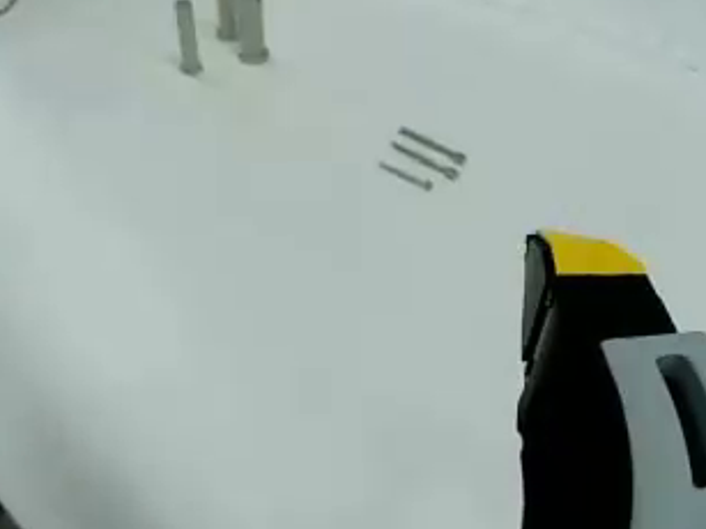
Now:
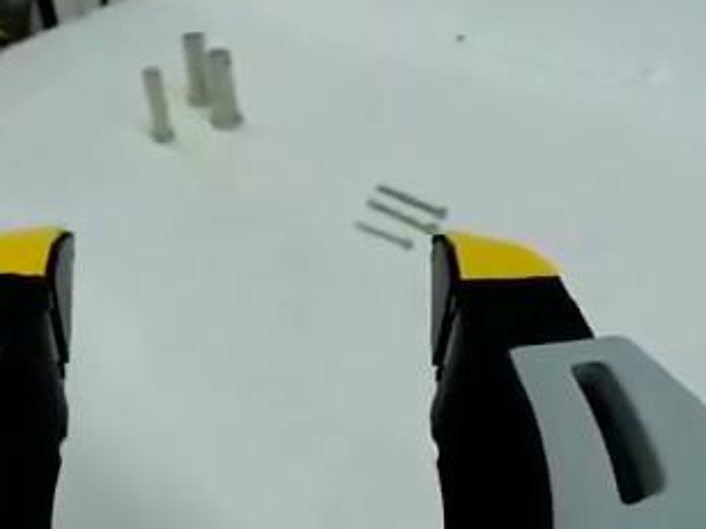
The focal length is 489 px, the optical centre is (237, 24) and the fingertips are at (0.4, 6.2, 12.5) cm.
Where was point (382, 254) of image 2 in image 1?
[404, 195]
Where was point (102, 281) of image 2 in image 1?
[123, 211]
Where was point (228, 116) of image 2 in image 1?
[256, 51]
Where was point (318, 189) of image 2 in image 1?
[343, 128]
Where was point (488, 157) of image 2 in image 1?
[509, 110]
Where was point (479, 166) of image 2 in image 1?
[500, 118]
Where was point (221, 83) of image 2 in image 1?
[250, 19]
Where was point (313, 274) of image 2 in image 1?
[337, 210]
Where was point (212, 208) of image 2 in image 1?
[238, 139]
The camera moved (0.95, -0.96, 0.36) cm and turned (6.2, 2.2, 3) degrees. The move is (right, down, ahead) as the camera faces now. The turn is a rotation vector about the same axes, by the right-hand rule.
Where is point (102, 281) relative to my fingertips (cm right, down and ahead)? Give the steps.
Match in image 1: (123, 211)
Lens distortion: too large to triangulate
Estimated depth ≈ 25.1 cm
Right of the camera ≈ -7.9 cm
Down from the camera ≈ 15.1 cm
From the fingertips = (right, down, depth) − fingertips = (-7.9, 15.1, 25.1) − (0.4, 6.2, 12.5) = (-8.3, 8.9, 12.6) cm
Would the fingertips close on that exact spot? no
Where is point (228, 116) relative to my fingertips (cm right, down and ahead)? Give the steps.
Match in image 1: (256, 51)
Lens distortion: small
Corrected for the turn = (256, 51) rotated by (-6.2, -2.2, -3) degrees = (240, 104)
Parallax in x = 240 − 228 = 12 px
Pixels from centre = 240 − 237 = 3 px
Depth = (focal length × move right − pixels from centre × move ahead) ÷ parallax = (489 × 0.95 − 3 × 0.36) ÷ 12 = (464.55 − 1.08) ÷ 12 = 463.47 ÷ 12 = 38.6 cm
Right of the camera = (x − centre x) × depth ÷ focal length = (228 − 237) × 38.6 ÷ 489 = -0.7 cm
Down from the camera = (y − centre y) × depth ÷ focal length = (116 − 24) × 38.6 ÷ 489 = 7.3 cm
From the fingertips = (right, down, depth) − fingertips = (-0.7, 7.3, 38.6) − (0.4, 6.2, 12.5) = (-1.1, 1.1, 26.1) cm
Would the fingertips close on that exact spot? no
